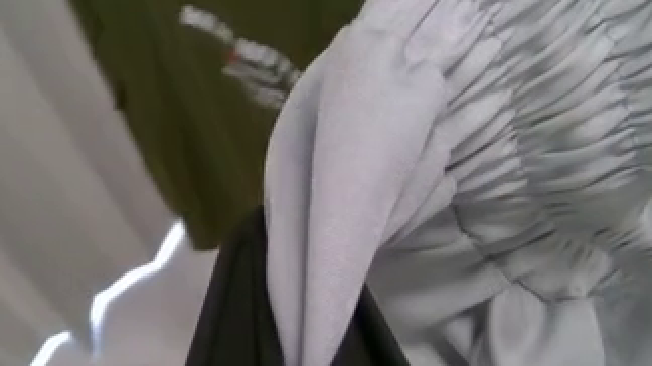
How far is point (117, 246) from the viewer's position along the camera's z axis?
136.7cm

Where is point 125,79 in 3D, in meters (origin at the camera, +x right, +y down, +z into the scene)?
(-0.173, -0.090, 0.555)

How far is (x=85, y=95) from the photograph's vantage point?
3.832 feet

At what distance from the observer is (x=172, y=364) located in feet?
4.183

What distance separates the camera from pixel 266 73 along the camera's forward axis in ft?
1.755

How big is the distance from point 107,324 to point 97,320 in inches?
1.00

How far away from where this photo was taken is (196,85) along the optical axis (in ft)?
1.818

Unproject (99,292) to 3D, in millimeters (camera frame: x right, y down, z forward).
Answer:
(-500, 241, 1374)

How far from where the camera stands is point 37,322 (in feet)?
4.147

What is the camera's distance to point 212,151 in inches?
24.18

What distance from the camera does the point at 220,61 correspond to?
1.749 ft

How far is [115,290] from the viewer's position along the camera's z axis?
141.4 centimetres

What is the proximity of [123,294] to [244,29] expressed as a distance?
1.070 meters

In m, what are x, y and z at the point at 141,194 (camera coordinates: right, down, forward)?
(-0.394, 0.023, 1.361)
